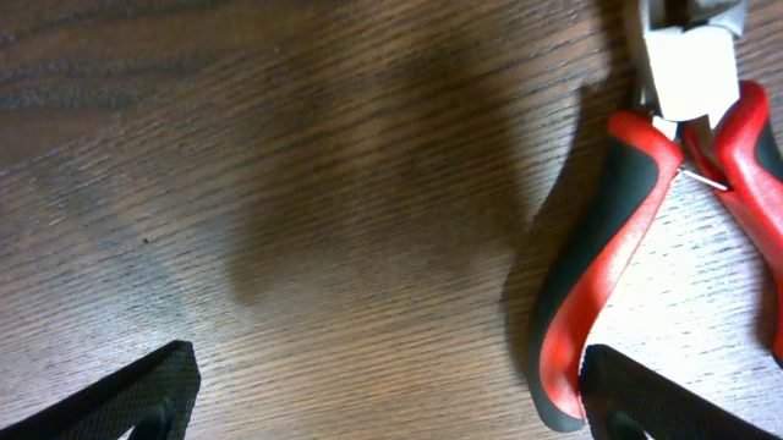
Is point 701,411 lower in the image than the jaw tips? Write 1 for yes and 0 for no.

1.

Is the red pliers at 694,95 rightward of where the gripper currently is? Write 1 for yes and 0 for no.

1

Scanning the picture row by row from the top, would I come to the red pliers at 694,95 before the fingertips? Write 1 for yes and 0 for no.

1.

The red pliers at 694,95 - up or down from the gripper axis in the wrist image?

Up, in its own frame.

